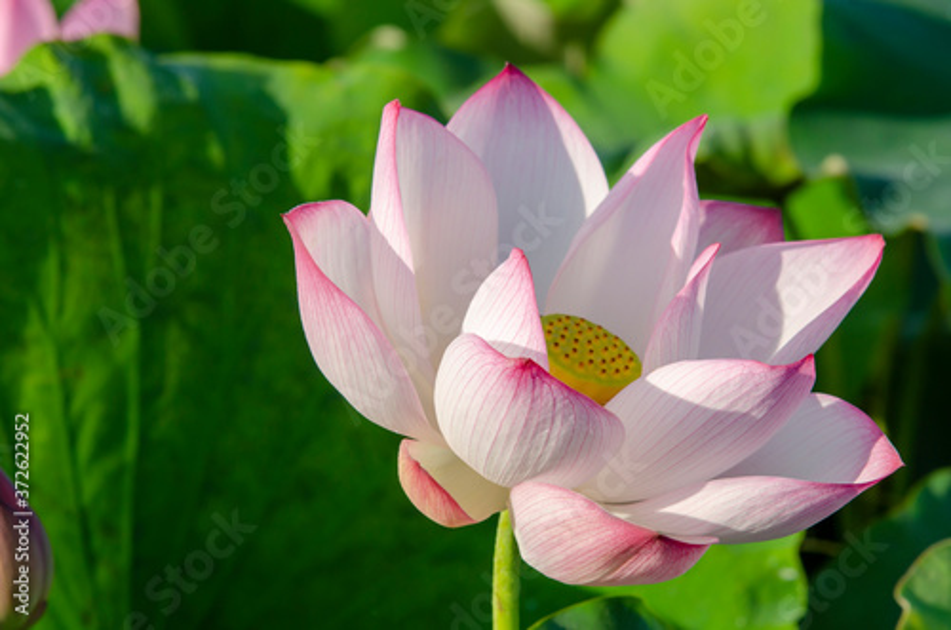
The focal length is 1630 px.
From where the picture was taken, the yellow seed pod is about fifty-three centimetres away.
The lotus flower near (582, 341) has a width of nineteen centimetres.
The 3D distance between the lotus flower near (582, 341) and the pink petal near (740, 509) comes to nine centimetres.
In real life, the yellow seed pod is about three centimetres long.
